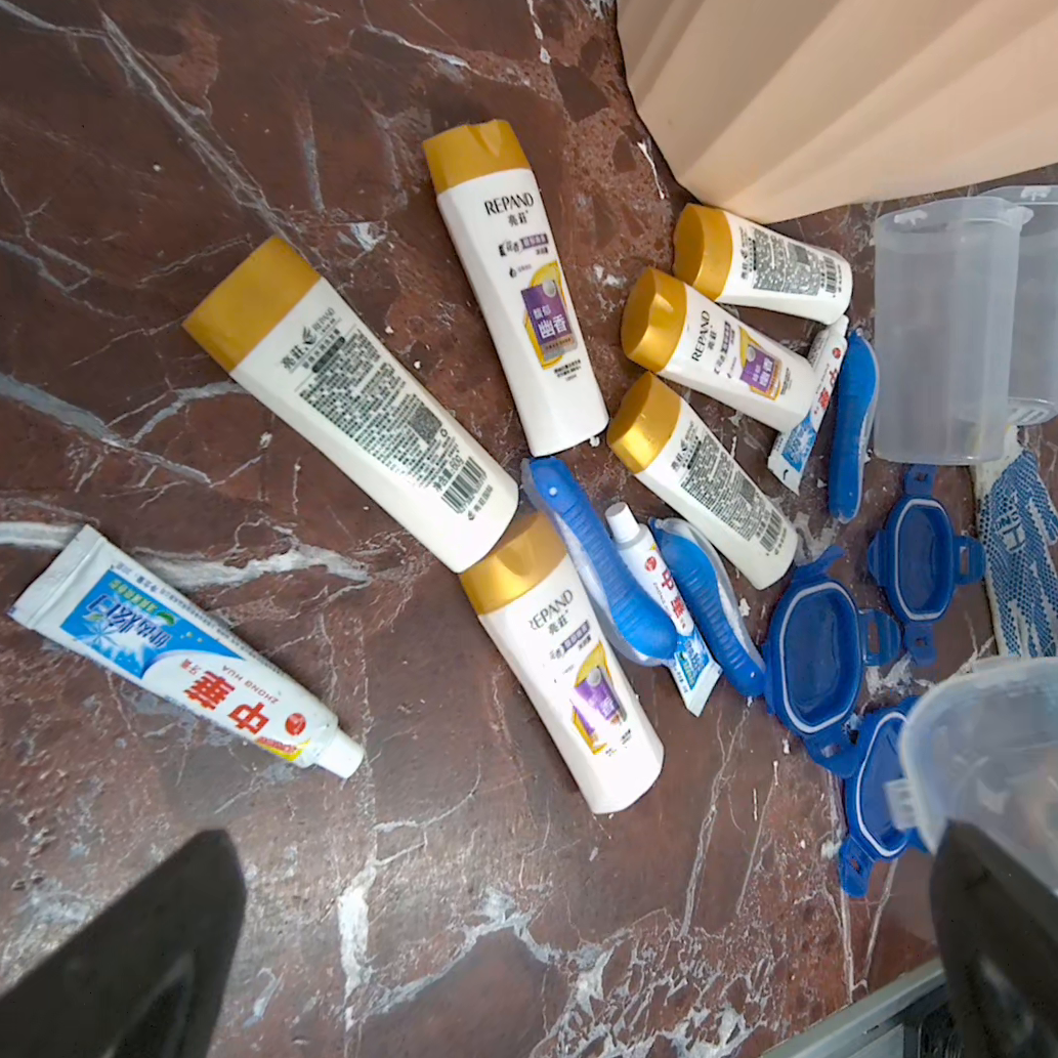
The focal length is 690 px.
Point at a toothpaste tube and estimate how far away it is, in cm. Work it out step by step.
Location: (98, 601)
Edges: (47, 569), (310, 764)
Size in the image = √((310 − 47)² + (764 − 569)²) = 327 px
Physical size ≈ 9.2 cm
Depth = focal length × physical size / size in the image = 690 × 9.2 / 327 = 19.4 cm
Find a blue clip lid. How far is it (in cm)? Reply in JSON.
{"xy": [815, 648], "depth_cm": 40.7}
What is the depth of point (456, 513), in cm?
24.6
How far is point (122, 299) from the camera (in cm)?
20.9
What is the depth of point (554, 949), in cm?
29.2
